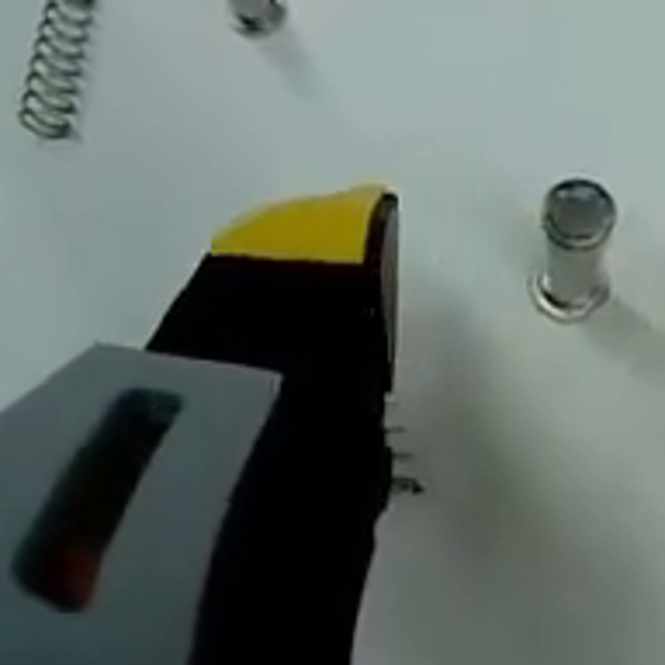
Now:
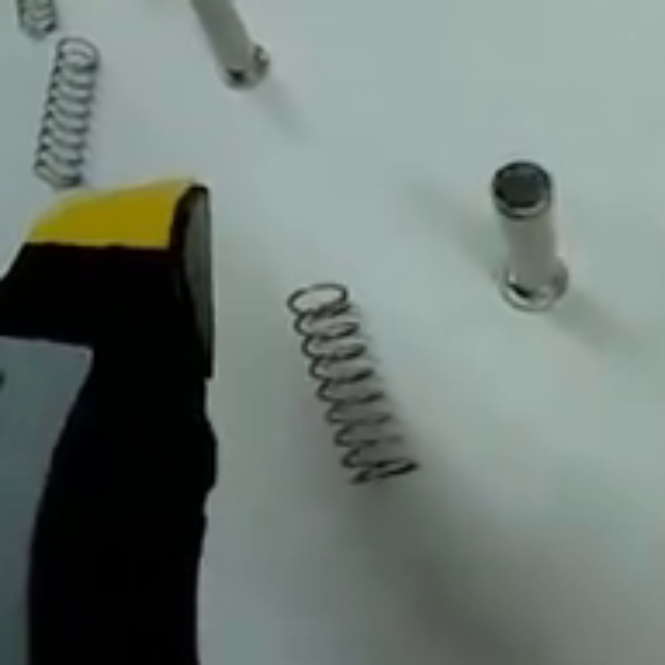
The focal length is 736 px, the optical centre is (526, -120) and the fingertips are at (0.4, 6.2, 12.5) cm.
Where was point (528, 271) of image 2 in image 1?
[567, 281]
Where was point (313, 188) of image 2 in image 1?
[326, 152]
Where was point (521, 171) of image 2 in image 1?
[578, 191]
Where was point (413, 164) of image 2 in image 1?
[440, 138]
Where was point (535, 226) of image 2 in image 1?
[590, 253]
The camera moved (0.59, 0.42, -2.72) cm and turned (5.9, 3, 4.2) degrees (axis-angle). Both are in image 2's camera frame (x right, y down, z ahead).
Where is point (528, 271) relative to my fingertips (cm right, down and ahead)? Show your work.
In image 1: (567, 281)
Lens distortion: large, but it has little effect on this depth
With the camera's turn undone = (567, 281) rotated by (-5.9, -3, -4.2) degrees = (564, 381)
Disparity in y = 381 − 271 = 110 px
Pixels from centre = 381 − (-120) = 501 px
Depth = (focal length × move down − pixels from centre × move ahead) / disparity = (736 × 0.42 − 501 × (-2.72)) / 110 = (309.12 − (-1362.72)) / 110 = 1671.84 / 110 = 15.2 cm
Right of the camera ≈ 0.0 cm
Down from the camera ≈ 9.0 cm
Offset = (right, down, depth) − fingertips = (0.0, 9.0, 15.2) − (0.4, 6.2, 12.5) = (-0.4, 2.8, 2.7) cm
Between the fingers? no
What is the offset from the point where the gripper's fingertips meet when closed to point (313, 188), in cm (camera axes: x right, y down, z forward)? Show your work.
In image 1: (326, 152)
Lens distortion: too large to triangulate
Depth ≈ 18.8 cm
Right of the camera ≈ -6.0 cm
Down from the camera ≈ 8.7 cm
Offset = (right, down, depth) − fingertips = (-6.0, 8.7, 18.8) − (0.4, 6.2, 12.5) = (-6.4, 2.5, 6.3) cm
Between the fingers? no
